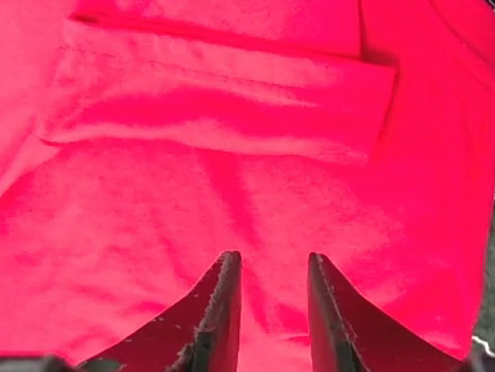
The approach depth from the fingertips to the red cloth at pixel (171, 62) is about 13.3 cm.
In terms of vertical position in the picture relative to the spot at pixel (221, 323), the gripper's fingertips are further up.
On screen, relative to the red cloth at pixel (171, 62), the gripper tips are lower.
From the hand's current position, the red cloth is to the left.
